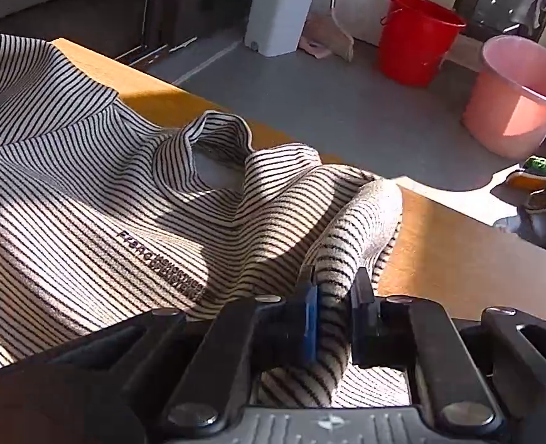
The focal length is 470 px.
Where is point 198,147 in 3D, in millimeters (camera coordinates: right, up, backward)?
(-39, 38, -241)

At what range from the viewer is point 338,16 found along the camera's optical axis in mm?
1997

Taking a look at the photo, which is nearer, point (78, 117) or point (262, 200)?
point (262, 200)

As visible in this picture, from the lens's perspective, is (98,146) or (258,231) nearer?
(258,231)

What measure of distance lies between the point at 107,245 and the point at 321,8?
6.548 ft

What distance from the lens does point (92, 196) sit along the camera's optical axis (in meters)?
0.21

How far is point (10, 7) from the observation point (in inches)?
56.03

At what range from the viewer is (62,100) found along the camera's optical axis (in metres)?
0.23

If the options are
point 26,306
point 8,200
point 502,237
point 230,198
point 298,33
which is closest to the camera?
point 26,306

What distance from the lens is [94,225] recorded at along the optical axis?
18.3 centimetres

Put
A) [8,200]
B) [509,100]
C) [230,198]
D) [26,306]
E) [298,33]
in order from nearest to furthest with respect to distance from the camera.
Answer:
[26,306]
[8,200]
[230,198]
[509,100]
[298,33]

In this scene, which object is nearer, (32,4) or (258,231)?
(258,231)

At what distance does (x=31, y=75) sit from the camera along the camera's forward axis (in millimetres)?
226

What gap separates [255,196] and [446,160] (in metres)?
1.41

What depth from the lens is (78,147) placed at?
22.6cm

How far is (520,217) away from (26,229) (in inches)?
55.02

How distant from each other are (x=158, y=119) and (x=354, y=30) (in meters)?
1.93

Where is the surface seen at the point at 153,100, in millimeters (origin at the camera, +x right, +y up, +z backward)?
(-98, 95, -360)

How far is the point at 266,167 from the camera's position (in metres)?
0.21

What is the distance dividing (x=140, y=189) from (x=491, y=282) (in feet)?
0.72

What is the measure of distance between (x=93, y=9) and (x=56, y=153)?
1777mm

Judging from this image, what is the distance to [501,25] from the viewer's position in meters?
1.85

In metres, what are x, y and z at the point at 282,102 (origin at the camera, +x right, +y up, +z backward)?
(0.027, 0.396, -1.522)
